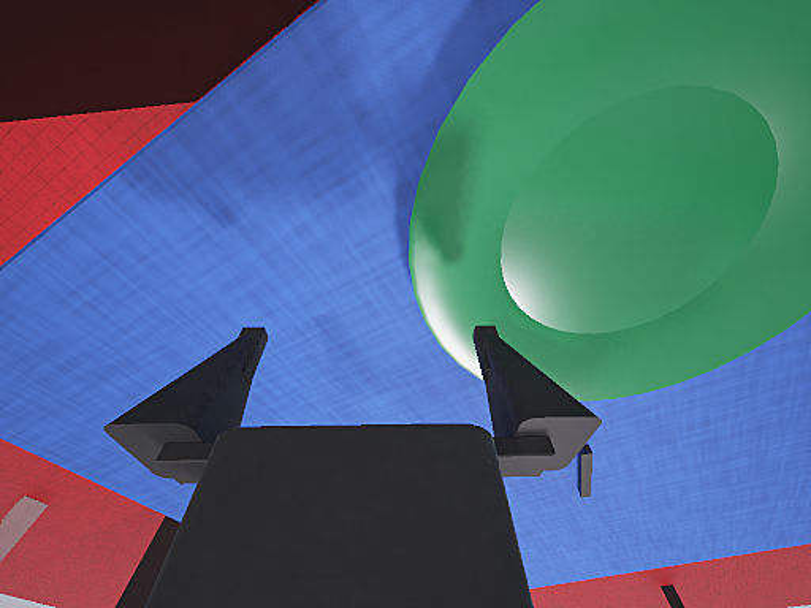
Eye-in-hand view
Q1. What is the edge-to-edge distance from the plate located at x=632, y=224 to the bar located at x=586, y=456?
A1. approximately 7.8 centimetres

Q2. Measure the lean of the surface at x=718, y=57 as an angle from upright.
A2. approximately 70°

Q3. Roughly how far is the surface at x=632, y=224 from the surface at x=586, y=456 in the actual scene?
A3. approximately 19.6 centimetres

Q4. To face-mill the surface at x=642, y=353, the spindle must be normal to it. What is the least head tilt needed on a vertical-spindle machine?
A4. approximately 16°

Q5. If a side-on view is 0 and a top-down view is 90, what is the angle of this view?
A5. approximately 55°

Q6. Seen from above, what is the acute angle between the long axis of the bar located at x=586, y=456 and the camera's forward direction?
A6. approximately 17°

